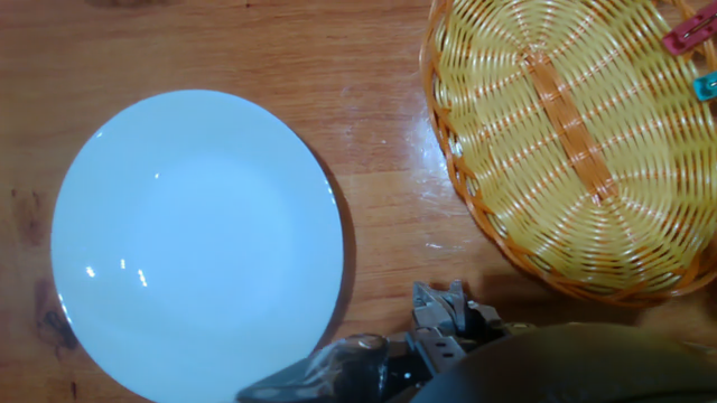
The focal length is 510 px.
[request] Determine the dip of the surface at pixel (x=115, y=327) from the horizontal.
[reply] ~31 deg.
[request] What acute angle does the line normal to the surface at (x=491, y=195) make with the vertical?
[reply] ~42 deg.
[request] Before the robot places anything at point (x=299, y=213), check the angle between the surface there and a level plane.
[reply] ~33 deg.
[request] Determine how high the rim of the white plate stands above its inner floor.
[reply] ~2.8 cm.
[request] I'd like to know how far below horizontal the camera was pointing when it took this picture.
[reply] ~77 deg.
